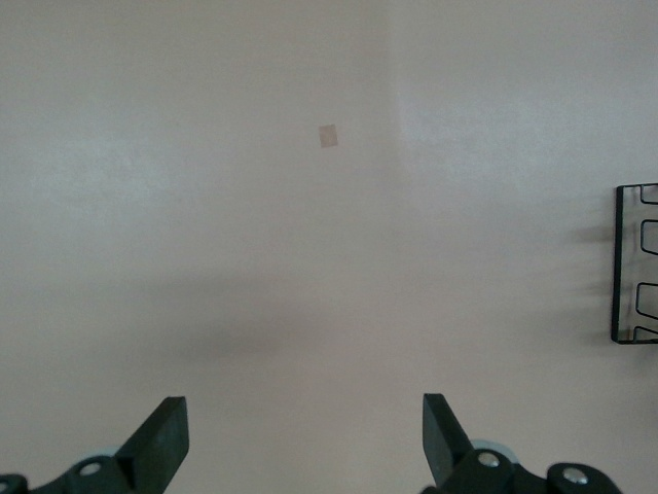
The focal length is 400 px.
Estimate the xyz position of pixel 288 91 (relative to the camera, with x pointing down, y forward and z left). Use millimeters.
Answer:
(-225, 557, 62)

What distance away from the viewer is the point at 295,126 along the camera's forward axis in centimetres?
56.2

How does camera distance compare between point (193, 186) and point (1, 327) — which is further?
point (1, 327)

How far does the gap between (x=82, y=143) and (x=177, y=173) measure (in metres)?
0.15

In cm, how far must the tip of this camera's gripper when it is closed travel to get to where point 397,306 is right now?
43.3

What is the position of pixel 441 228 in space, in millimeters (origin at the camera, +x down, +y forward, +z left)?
(-32, 569, -156)

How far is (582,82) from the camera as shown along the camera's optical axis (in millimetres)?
538

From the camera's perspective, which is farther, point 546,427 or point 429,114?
point 546,427

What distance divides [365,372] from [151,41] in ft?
1.86

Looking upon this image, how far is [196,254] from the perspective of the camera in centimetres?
59.0

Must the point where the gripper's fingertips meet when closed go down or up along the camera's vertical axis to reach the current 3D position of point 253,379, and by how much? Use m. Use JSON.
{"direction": "down", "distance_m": 0.133}

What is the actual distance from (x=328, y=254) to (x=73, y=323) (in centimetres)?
41.0

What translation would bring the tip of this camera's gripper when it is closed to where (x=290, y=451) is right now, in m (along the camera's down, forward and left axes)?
(0.249, 0.453, 0.055)

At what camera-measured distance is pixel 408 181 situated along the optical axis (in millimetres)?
564

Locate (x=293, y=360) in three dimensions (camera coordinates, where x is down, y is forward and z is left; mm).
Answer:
(165, 601, 58)

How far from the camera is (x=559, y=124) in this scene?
1.788ft

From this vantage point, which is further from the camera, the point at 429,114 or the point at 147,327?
the point at 147,327

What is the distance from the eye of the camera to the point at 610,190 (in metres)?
0.55

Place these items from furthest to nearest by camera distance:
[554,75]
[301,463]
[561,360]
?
[301,463] > [561,360] > [554,75]

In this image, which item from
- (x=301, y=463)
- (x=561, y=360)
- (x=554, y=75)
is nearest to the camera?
(x=554, y=75)

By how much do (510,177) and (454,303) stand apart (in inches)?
7.63

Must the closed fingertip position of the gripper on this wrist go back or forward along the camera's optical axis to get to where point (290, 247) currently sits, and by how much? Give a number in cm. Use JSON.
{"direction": "forward", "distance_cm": 41.8}

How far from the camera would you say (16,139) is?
22.95 inches

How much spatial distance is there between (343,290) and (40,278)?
465 millimetres

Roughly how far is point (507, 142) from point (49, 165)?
2.177 ft

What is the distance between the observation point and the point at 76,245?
597 millimetres

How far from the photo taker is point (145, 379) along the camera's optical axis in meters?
0.62
